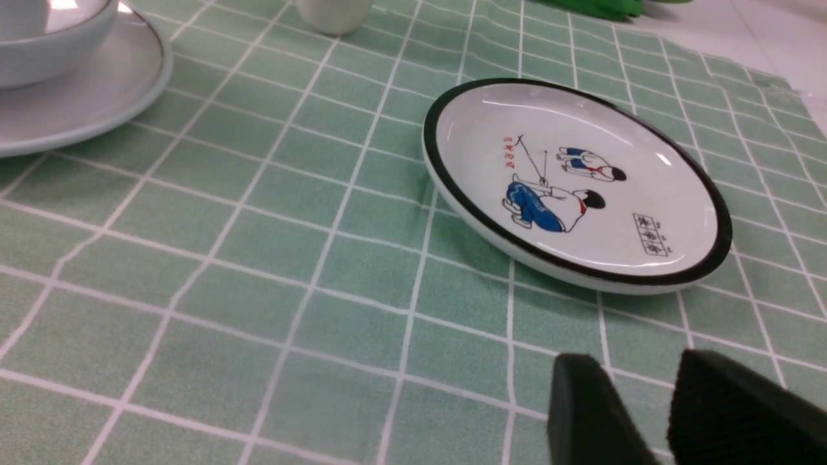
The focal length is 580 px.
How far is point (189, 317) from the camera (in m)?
0.243
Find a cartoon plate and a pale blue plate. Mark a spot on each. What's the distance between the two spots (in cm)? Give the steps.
Cartoon plate: at (575, 187), depth ≈ 36.4 cm
Pale blue plate: at (83, 97), depth ≈ 31.2 cm
Offset across the image ≈ 27.7 cm
Depth offset = 36.4 − 31.2 = 5.2 cm
Total distance = √(offset across the image² + depth offset²) = √(27.7² + 5.2²) = 28.2 cm
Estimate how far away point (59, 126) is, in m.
0.287
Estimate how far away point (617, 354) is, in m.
0.285
